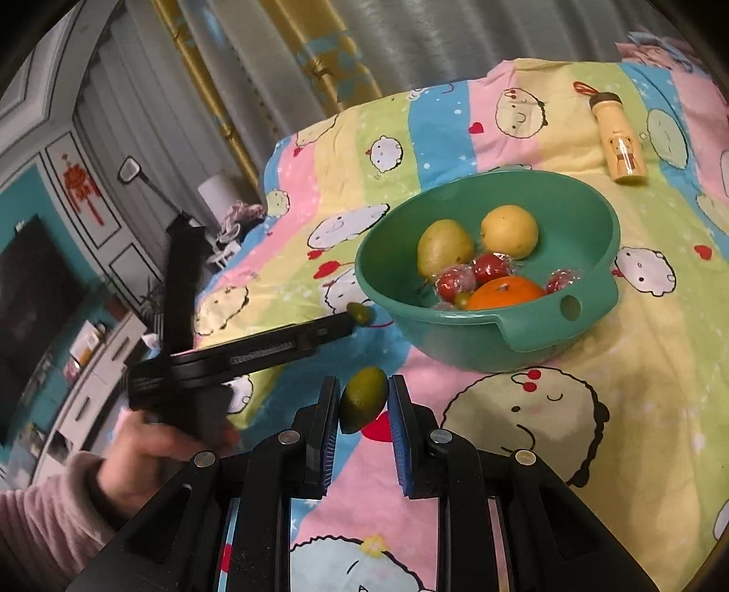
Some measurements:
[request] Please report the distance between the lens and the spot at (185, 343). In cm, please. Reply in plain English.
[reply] Relative to the camera, the spot at (185, 343) sits at a depth of 14.1 cm.
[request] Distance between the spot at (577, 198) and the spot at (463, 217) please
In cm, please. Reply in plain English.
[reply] The real-world distance between the spot at (577, 198) and the spot at (463, 217) is approximately 12.6 cm.
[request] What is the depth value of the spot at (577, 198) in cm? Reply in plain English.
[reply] The distance between the lens and the spot at (577, 198) is 16.6 cm.
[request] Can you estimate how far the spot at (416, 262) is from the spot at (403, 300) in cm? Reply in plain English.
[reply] The vector from the spot at (403, 300) to the spot at (416, 262) has a length of 4.9 cm.
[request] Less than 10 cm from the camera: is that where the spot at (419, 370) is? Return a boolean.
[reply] False
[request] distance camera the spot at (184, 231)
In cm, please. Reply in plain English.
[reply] The range from the camera to the spot at (184, 231) is 14.6 cm.
